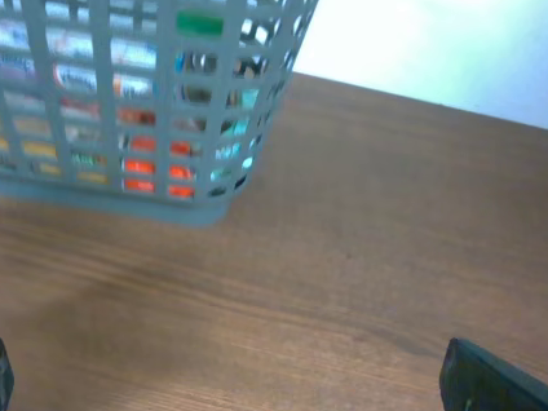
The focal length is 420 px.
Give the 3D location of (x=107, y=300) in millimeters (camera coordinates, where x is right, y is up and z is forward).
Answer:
(-125, -72, 303)

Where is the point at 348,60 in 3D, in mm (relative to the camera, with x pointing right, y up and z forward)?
(104, 208, 614)

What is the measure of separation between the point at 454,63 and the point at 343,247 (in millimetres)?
366

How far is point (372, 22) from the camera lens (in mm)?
577

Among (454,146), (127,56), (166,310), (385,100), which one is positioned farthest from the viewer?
(385,100)

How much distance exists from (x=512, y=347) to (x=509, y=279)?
76 millimetres

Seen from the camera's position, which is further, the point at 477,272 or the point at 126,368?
the point at 477,272

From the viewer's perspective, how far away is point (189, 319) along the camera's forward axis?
1.012ft

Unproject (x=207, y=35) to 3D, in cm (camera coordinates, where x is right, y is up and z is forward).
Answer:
(-3.7, 9.4, 22.9)

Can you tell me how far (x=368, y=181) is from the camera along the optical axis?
47.8cm

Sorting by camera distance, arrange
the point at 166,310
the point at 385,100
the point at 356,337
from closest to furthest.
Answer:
the point at 166,310 → the point at 356,337 → the point at 385,100

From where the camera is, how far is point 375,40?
1.947 feet

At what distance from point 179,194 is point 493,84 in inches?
20.04

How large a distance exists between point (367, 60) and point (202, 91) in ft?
1.368

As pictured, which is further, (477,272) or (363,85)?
(363,85)

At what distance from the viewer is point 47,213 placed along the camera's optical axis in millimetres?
345

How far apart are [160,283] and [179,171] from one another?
0.090 metres

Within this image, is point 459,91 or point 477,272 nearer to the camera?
point 477,272

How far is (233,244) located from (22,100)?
0.199 meters

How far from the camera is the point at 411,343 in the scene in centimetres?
34.2

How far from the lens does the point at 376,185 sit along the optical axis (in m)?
0.477

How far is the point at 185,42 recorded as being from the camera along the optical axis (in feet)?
0.753

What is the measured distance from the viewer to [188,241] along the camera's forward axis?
1.184 feet
